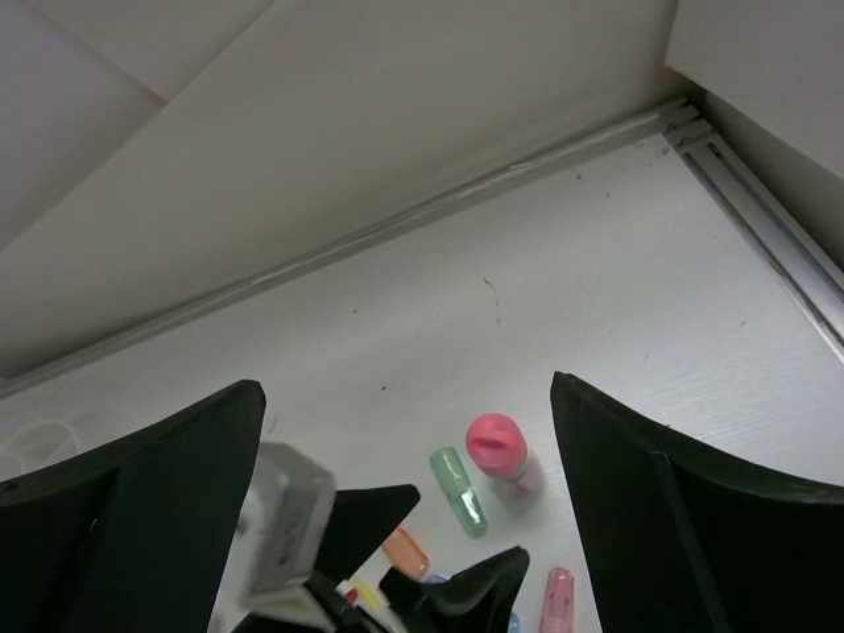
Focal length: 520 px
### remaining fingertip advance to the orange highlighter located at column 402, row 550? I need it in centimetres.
6.2 cm or so.

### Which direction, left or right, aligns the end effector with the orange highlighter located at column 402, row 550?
Left, no doubt.

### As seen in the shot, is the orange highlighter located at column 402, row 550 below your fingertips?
Yes.

